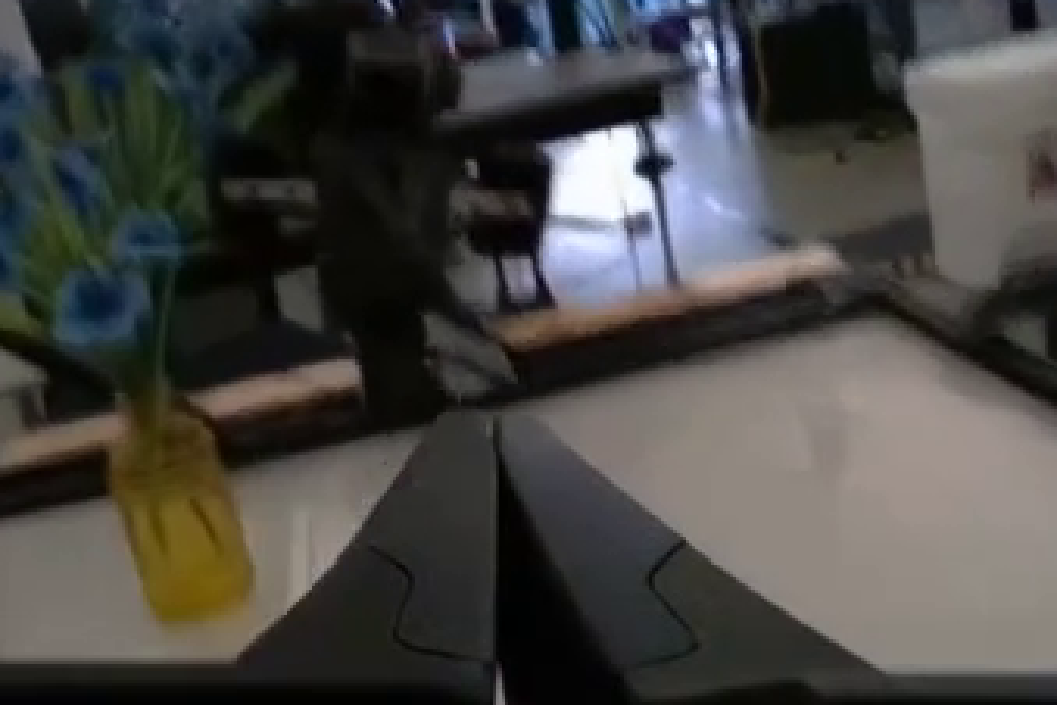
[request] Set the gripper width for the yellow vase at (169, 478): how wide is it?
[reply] 5.9 cm
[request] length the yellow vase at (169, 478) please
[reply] 12.1 cm
